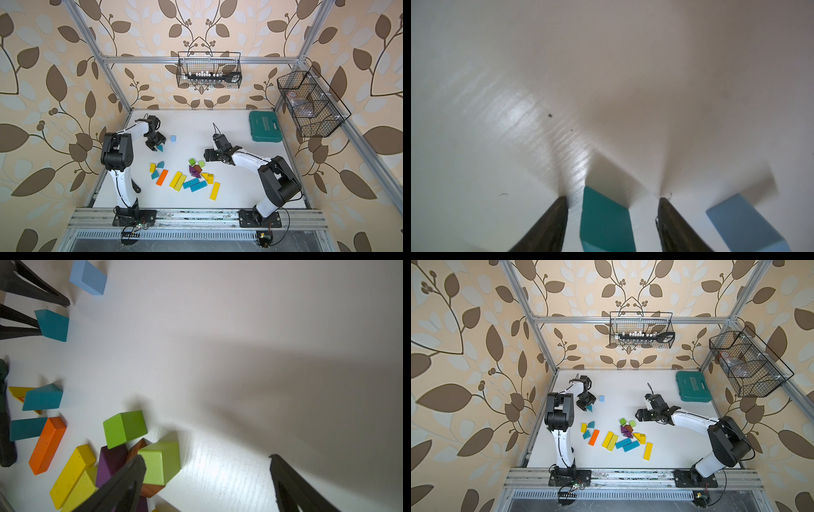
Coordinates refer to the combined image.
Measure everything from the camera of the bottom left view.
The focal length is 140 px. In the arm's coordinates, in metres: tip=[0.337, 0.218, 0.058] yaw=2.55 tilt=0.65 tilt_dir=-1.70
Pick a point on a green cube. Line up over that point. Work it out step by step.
Green cube: pixel (161, 463)
Spot straight below the gripper: (220, 443)
Gap right in the image ~ -0.050 m
Gap up in the image ~ -0.014 m
Image right, in the arm's axes = (cos(yaw), sin(yaw)) = (cos(2.55), sin(2.55)) = (-0.830, 0.558)
Image up, in the arm's axes = (-sin(yaw), cos(yaw)) = (-0.558, -0.830)
Move = gap right * image right + gap up * image up = -0.050 * (-0.830, 0.558) + (-0.014) * (-0.558, -0.830) = (0.049, -0.016) m
New position = tip + move = (0.337, 0.218) + (0.049, -0.016) = (0.386, 0.202) m
Length of the move = sqrt(0.049**2 + (-0.016)**2) = 0.052 m
Lined up to begin with (within 0.02 m)? 0.052 >= 0.02, so no
